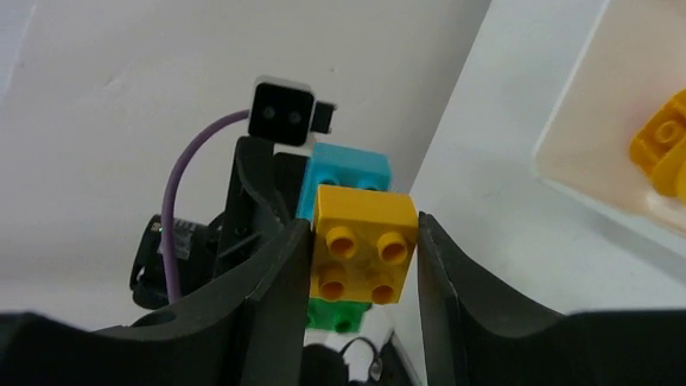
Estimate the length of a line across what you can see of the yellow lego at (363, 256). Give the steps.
Actual size: about 3.5 cm
Edge pixels: (361, 301), (367, 190)
Size in the image = sqrt((367 - 361)^2 + (301 - 190)^2) = 111 px
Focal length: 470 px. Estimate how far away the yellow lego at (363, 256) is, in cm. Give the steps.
Depth = focal length * actual size / size in the image = 470 * 3.5 / 111 = 14.8 cm
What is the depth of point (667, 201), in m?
0.302
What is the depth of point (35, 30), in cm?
60.1
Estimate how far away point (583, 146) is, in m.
0.302
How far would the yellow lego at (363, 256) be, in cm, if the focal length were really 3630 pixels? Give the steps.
Depth = focal length * actual size / size in the image = 3630 * 3.5 / 111 = 114.5 cm
